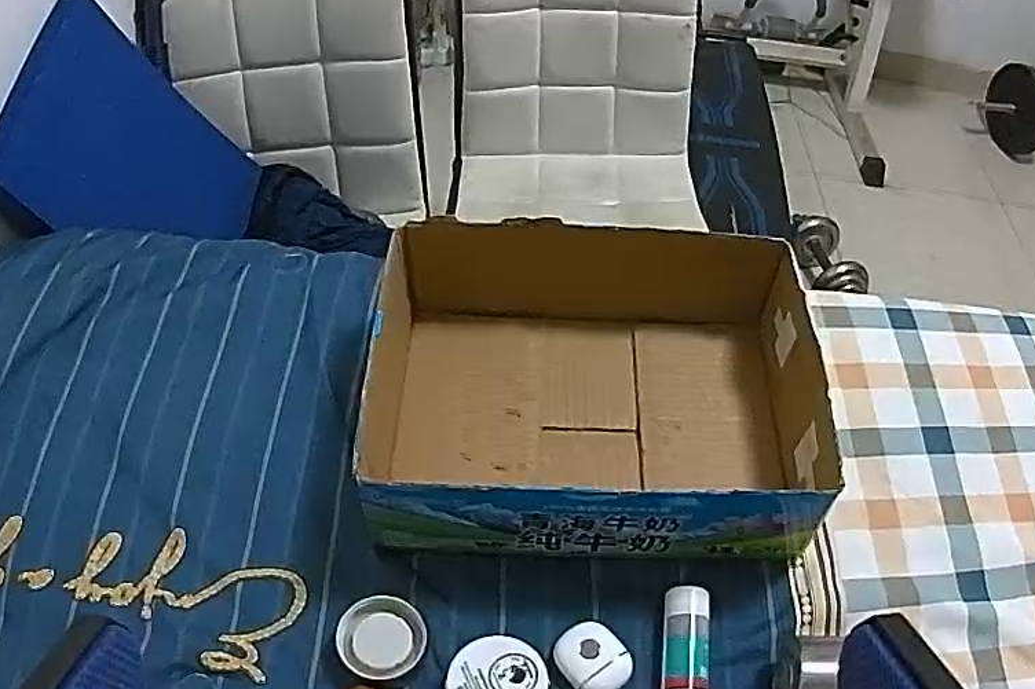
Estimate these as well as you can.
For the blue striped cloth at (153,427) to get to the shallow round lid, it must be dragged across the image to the right.
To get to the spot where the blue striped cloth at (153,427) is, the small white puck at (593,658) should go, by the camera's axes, 35.9 centimetres left, 15.0 centimetres up and 12.4 centimetres forward.
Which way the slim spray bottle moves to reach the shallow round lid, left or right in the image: left.
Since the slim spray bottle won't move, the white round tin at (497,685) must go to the right in the image to meet it.
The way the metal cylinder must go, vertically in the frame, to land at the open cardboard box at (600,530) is up.
